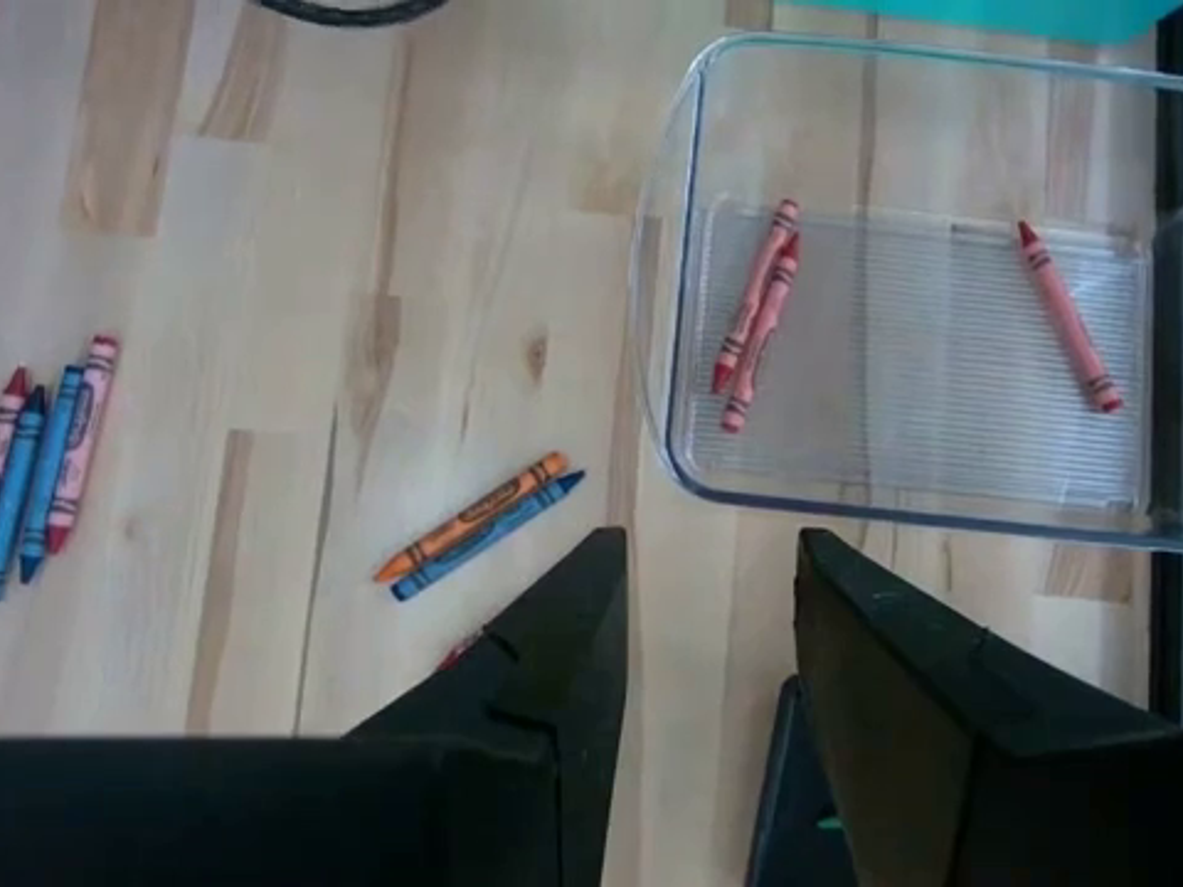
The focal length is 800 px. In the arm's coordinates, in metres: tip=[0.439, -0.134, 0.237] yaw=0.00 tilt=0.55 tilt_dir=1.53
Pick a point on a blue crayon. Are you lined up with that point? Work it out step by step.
Blue crayon: pixel (553, 491)
Where the gripper would land: (658, 589)
Gap right in the image ~ -0.044 m
Gap up in the image ~ 0.040 m
Image right, in the arm's axes = (cos(yaw), sin(yaw)) = (cos(0.00), sin(0.00)) = (1.000, 0.000)
Image up, in the arm's axes = (-sin(yaw), cos(yaw)) = (0.000, 1.000)
Move = gap right * image right + gap up * image up = -0.044 * (1.000, 0.000) + 0.040 * (0.000, 1.000) = (-0.044, 0.040) m
New position = tip + move = (0.439, -0.134) + (-0.044, 0.040) = (0.395, -0.094) m
Distance to move = sqrt((-0.044)**2 + 0.040**2) = 0.059 m
Lined up (within 0.02 m)? 0.059 >= 0.02, so no
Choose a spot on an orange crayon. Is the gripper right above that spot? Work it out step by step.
Orange crayon: pixel (499, 501)
Where the gripper would land: (658, 589)
Gap right in the image ~ -0.067 m
Gap up in the image ~ 0.036 m
Image right, in the arm's axes = (cos(yaw), sin(yaw)) = (cos(0.00), sin(0.00)) = (1.000, 0.000)
Image up, in the arm's axes = (-sin(yaw), cos(yaw)) = (0.000, 1.000)
Move = gap right * image right + gap up * image up = -0.067 * (1.000, 0.000) + 0.036 * (0.000, 1.000) = (-0.067, 0.036) m
New position = tip + move = (0.439, -0.134) + (-0.067, 0.036) = (0.372, -0.098) m
Distance to move = sqrt((-0.067)**2 + 0.036**2) = 0.076 m
Lined up (within 0.02 m)? 0.076 >= 0.02, so no
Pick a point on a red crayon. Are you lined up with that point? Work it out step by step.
Red crayon: pixel (1095, 380)
Where the gripper would land: (658, 589)
Gap right in the image ~ 0.194 m
Gap up in the image ~ 0.091 m
Image right, in the arm's axes = (cos(yaw), sin(yaw)) = (cos(0.00), sin(0.00)) = (1.000, 0.000)
Image up, in the arm's axes = (-sin(yaw), cos(yaw)) = (0.000, 1.000)
Move = gap right * image right + gap up * image up = 0.194 * (1.000, 0.000) + 0.091 * (0.000, 1.000) = (0.194, 0.091) m
New position = tip + move = (0.439, -0.134) + (0.194, 0.091) = (0.633, -0.043) m
Distance to move = sqrt(0.194**2 + 0.091**2) = 0.214 m
Lined up (within 0.02 m)? 0.214 >= 0.02, so no
